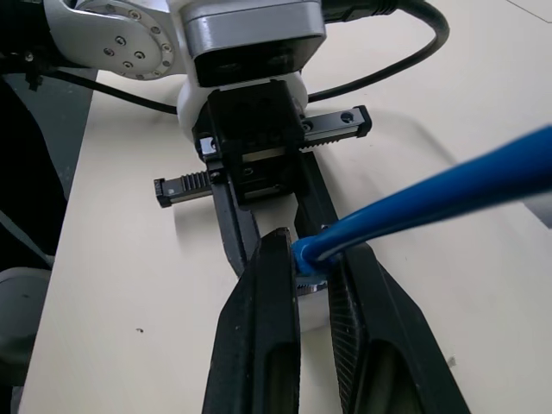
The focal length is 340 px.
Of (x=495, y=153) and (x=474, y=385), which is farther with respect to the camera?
(x=474, y=385)

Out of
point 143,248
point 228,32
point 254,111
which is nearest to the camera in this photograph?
point 228,32

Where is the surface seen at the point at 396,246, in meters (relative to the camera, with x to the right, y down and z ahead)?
(0.063, 0.020, 0.171)

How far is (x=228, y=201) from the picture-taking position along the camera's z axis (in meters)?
0.132

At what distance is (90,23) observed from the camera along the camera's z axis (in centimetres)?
17.4

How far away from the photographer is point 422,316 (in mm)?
64

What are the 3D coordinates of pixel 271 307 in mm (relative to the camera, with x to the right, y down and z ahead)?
(0, 19, 64)

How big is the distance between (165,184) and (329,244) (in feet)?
0.353

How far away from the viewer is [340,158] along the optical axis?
8.24 inches

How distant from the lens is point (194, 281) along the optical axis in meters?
0.164

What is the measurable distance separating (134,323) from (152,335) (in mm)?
11

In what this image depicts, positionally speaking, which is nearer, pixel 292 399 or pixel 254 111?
pixel 292 399

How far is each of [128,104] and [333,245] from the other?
0.229 metres

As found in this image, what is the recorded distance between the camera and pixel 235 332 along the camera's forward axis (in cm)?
6.2

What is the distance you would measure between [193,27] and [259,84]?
4.6cm

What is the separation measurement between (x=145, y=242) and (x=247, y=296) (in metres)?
0.127

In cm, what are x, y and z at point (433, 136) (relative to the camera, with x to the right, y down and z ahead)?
(10.3, -4.5, 21.6)

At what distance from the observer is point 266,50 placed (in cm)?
9.6

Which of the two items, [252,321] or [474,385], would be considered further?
[474,385]

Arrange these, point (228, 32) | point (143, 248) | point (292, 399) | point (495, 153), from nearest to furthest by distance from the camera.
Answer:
point (495, 153) < point (292, 399) < point (228, 32) < point (143, 248)

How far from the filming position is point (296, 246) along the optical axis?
8.5 centimetres

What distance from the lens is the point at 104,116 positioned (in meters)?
0.241

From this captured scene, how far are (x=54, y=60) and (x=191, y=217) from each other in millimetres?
125
